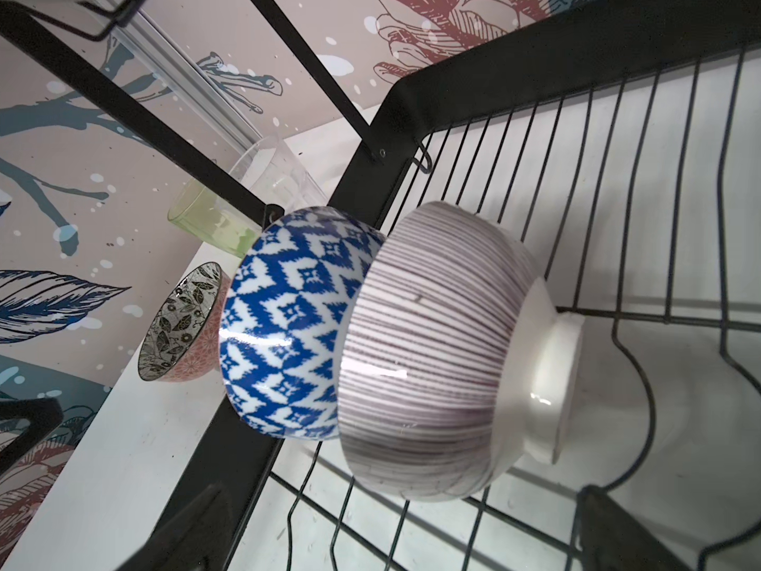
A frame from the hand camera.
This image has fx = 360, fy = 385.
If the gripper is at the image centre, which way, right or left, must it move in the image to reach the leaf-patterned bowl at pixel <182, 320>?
Left.
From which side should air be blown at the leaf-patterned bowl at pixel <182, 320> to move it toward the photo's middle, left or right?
Left.
